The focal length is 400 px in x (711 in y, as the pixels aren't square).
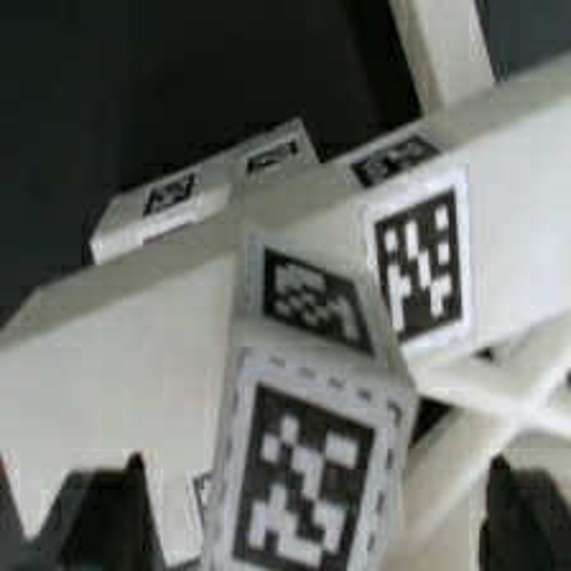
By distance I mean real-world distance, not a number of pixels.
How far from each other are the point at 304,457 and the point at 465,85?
13.5 centimetres

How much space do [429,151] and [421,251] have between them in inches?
0.54

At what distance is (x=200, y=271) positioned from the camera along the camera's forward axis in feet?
0.32

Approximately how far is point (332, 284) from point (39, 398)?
0.07 metres

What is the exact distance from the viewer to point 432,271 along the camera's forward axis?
0.10 metres

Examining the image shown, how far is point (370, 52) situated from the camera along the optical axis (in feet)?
0.61

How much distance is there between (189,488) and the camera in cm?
18.7

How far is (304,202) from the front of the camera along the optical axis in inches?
4.02

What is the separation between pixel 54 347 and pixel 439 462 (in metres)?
0.10

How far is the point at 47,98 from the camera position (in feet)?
0.60

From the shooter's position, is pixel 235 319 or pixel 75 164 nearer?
pixel 235 319

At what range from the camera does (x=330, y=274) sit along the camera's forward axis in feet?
0.28

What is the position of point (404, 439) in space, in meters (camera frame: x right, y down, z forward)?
(0.018, 0.014, 0.064)

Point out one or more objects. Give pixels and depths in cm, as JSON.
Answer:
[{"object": "cube", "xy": [319, 434], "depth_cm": 6.4}]

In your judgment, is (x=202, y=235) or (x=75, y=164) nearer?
(x=202, y=235)

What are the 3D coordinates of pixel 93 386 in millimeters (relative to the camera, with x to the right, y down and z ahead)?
(-48, 15, 100)

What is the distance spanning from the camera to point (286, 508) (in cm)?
6.7

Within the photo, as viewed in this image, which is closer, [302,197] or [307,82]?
[302,197]
